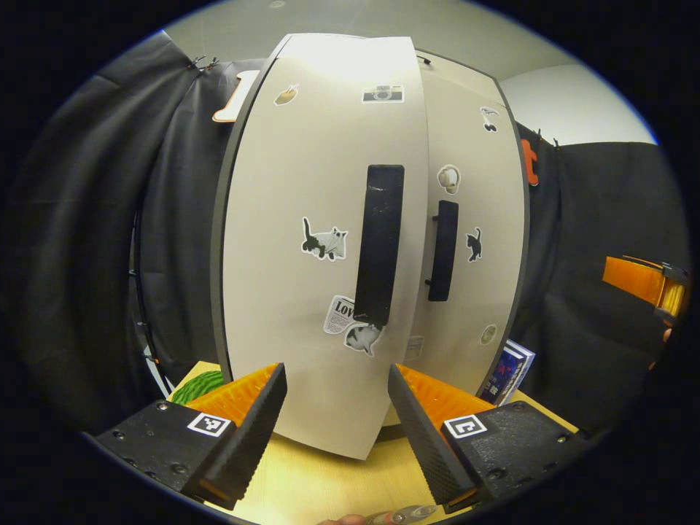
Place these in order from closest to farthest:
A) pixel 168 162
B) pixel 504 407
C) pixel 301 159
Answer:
pixel 504 407 < pixel 301 159 < pixel 168 162

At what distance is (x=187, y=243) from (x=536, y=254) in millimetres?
1104

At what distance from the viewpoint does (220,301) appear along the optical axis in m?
0.217

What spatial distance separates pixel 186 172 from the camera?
529 millimetres

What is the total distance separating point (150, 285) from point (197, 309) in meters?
0.175

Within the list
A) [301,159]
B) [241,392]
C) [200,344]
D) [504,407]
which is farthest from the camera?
[200,344]

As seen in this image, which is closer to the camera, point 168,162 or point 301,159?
point 301,159

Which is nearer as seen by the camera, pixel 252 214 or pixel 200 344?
pixel 252 214

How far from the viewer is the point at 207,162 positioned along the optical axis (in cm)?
54.7

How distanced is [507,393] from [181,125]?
1.174 metres

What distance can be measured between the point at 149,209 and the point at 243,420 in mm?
722

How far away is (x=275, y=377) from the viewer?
0.112 metres

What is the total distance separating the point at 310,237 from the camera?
176 millimetres

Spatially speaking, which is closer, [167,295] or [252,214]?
[252,214]

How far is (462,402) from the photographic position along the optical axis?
0.080 m

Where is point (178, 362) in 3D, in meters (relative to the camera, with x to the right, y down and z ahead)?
(-0.562, 0.373, 0.544)

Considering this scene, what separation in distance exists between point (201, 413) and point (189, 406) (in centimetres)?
1.5

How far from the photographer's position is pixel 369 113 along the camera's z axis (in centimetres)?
14.9

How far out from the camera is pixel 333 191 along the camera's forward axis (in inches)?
6.55

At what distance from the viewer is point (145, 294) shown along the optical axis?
0.481 metres

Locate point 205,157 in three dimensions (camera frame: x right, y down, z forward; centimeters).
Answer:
(-43.6, -36.9, 54.2)

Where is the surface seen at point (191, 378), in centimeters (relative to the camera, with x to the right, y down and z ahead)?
(-49.5, 41.1, 52.0)

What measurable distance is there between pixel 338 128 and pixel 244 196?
110 mm
